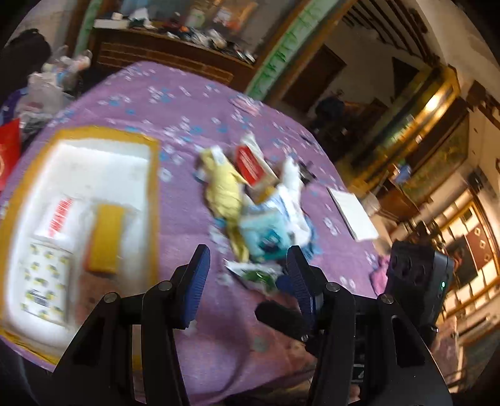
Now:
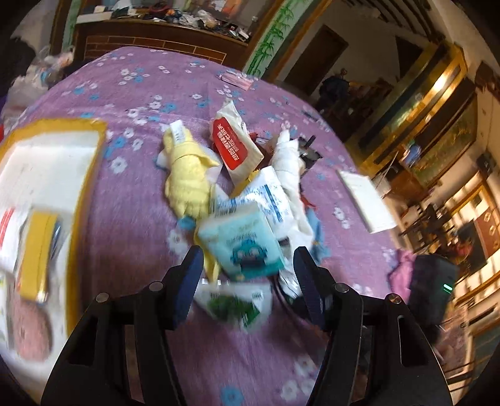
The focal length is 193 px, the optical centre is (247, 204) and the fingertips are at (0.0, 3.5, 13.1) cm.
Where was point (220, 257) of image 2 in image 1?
[250, 243]
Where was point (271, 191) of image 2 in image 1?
[284, 202]
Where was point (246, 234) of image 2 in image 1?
[271, 227]
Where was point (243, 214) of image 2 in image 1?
[270, 214]
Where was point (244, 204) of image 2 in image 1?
[269, 208]
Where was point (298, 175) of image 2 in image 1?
[299, 192]
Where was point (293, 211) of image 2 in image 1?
[297, 216]
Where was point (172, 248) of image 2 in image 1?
[213, 238]
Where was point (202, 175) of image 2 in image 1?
[236, 188]
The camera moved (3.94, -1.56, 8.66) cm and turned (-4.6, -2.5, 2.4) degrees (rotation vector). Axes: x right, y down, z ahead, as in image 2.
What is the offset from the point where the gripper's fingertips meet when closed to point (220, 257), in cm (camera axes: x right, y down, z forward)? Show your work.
Match in image 1: (250, 243)
Lens distortion: small
Without the rotation = (250, 243) rotated by (4.6, 2.5, -2.4) degrees = (260, 227)
Parallax in x = 260 − 220 = 40 px
Pixels from centre = 260 − 247 = 13 px
Depth = (focal length × move right − pixels from centre × move ahead) ÷ parallax = (193 × 3.94 − 13 × 8.66) ÷ 40 = (760.42 − 112.58) ÷ 40 = 647.84 ÷ 40 = 16.2 cm
Right of the camera ≈ -2.4 cm
Down from the camera ≈ 4.6 cm
From the fingertips = (right, down, depth) − fingertips = (-2.4, 4.6, 16.2) − (0.0, 3.5, 13.1) = (-2.4, 1.1, 3.1) cm
Between the fingers? no
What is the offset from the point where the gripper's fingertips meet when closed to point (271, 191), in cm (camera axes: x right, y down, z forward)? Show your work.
Match in image 1: (284, 202)
Lens distortion: small
Without the rotation = (284, 202) rotated by (4.6, 2.5, -2.4) degrees = (293, 185)
Parallax in x = 293 − 271 = 22 px
Pixels from centre = 293 − 247 = 46 px
Depth = (focal length × move right − pixels from centre × move ahead) ÷ parallax = (193 × 3.94 − 46 × 8.66) ÷ 22 = (760.42 − 398.36) ÷ 22 = 362.06 ÷ 22 = 16.5 cm
Right of the camera = (x − centre x) × depth ÷ focal length = (271 − 247) × 16.5 ÷ 193 = 2.1 cm
Down from the camera = (y − centre y) × depth ÷ focal length = (191 − 204) × 16.5 ÷ 193 = -1.1 cm
From the fingertips = (right, down, depth) − fingertips = (2.1, -1.1, 16.5) − (0.0, 3.5, 13.1) = (2.1, -4.6, 3.4) cm
Between the fingers? no
